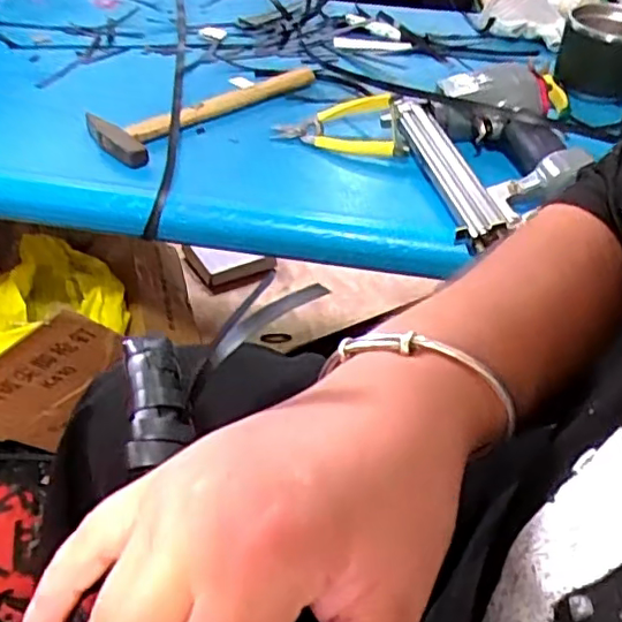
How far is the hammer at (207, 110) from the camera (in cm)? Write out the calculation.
Opposite edges: (86, 125), (315, 77)
True size across the line of sight ≈ 25.6 cm
Size in the image = √((315 - 86)² + (125 - 77)²) = 234 px
Focal length ≈ 660 px
Distance = focal length × true size / size in the image = 660 × 25.6 / 234 = 72.2 cm
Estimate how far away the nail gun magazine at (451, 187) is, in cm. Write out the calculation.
Opposite edges: (394, 102), (494, 242)
True size across the line of sight ≈ 15.9 cm
Size in the image = √((494 - 394)² + (242 - 102)²) = 172 px
Distance = focal length × true size / size in the image = 660 × 15.9 / 172 = 61.0 cm
